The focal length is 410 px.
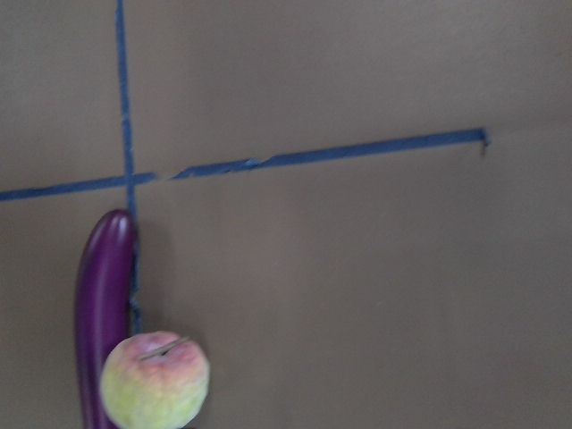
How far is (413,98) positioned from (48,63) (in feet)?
1.18

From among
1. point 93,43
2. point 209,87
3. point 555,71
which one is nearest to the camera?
point 555,71

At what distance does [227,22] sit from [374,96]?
15.1 centimetres

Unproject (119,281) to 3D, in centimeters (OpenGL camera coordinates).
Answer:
(-14.4, -5.8, -35.5)

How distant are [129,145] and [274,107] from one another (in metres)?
0.14

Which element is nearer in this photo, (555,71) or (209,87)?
(555,71)

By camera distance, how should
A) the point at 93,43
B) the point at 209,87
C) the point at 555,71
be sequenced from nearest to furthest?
the point at 555,71
the point at 209,87
the point at 93,43

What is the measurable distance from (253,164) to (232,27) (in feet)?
0.41

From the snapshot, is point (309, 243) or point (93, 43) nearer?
point (309, 243)

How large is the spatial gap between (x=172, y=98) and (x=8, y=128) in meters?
0.19

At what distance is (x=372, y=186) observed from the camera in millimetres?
332

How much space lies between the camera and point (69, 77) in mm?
411

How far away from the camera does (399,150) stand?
1.077ft

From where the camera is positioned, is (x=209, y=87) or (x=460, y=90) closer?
(x=460, y=90)

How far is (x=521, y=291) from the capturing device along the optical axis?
30.1 cm

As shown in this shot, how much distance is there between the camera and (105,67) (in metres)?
0.40

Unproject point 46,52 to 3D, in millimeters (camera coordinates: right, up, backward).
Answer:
(-246, 164, -421)

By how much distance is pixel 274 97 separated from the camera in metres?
0.36

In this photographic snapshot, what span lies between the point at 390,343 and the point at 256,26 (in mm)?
290

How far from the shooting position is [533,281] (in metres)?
0.30

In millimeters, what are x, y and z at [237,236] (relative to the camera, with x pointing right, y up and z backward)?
(-43, -20, -358)

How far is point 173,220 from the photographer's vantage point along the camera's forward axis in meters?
0.37

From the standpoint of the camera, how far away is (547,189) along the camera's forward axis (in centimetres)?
30.1
